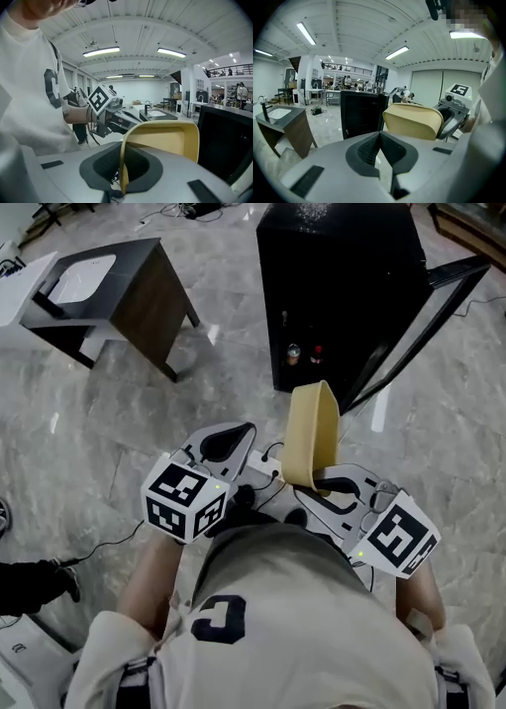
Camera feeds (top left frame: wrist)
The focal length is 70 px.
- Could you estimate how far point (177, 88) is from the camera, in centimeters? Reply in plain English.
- The distance from the camera to point (177, 88) is 436.5 centimeters.
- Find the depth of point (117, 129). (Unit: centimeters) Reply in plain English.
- The camera sees point (117, 129) at a depth of 18.8 centimeters.
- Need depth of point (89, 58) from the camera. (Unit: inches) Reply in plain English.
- The range from the camera to point (89, 58) is 102.2 inches.
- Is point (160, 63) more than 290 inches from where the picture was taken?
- no
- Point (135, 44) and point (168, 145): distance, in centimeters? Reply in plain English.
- Point (135, 44) and point (168, 145) sit about 298.3 centimeters from each other.
